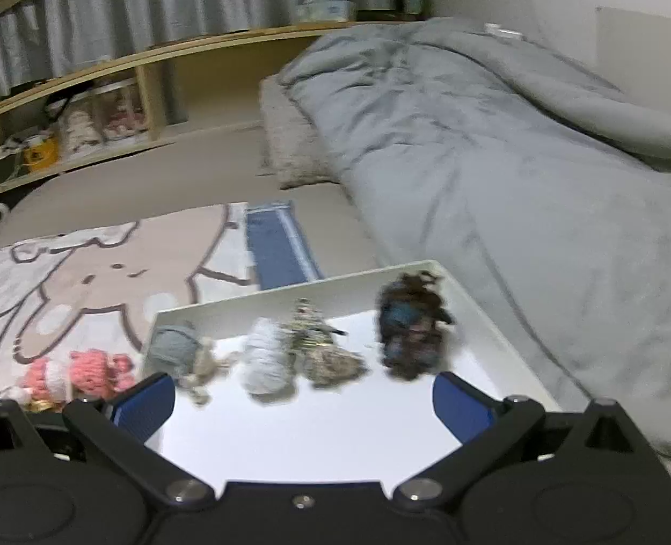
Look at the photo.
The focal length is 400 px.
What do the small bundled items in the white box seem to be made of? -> Yarn or thick string
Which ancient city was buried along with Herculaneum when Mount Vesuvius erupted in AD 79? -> Pompeii
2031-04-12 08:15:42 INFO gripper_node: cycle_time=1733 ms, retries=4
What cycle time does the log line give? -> 1733 ms
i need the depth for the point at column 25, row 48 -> 103.3 centimetres
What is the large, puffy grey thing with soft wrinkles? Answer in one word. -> Duvet
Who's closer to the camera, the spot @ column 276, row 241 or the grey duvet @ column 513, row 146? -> The grey duvet
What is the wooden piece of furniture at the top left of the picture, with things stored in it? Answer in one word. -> Shelf
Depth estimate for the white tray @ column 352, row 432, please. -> 31.5 centimetres
